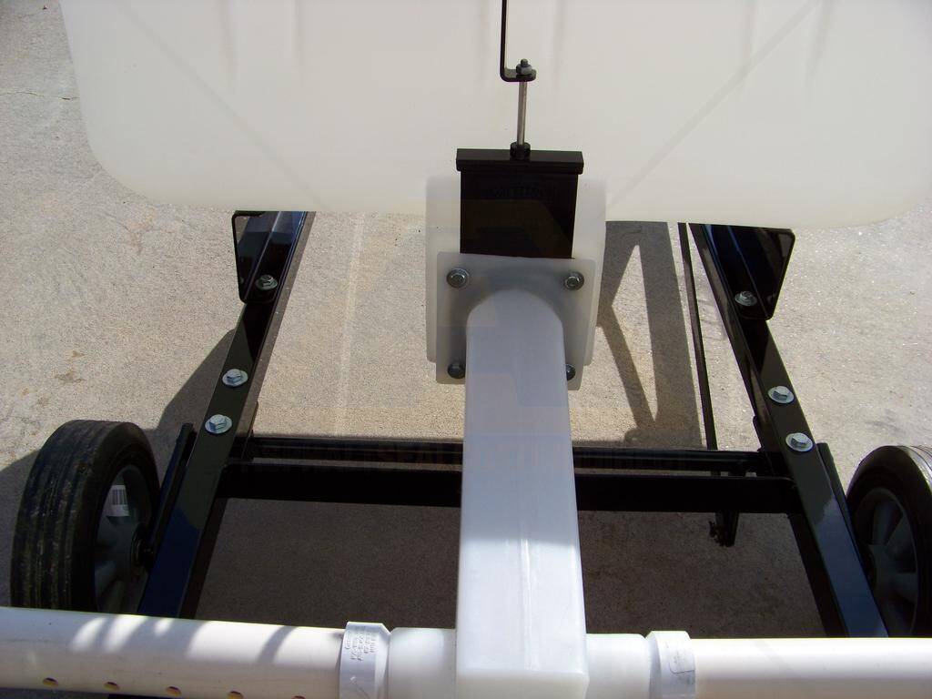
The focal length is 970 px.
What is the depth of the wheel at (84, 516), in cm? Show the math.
Edges: (84, 420), (84, 612)
Real span ≈ 20.8 cm
Apparent span = 612 − 420 = 192 px
Distance = focal length × real span ÷ apparent span = 970 × 20.8 ÷ 192 = 105.1 cm
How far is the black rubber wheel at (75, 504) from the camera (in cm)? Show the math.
Edges: (83, 419), (83, 611)
Real span ≈ 20.8 cm
Apparent span = 611 − 419 = 192 px
Distance = focal length × real span ÷ apparent span = 970 × 20.8 ÷ 192 = 105.1 cm
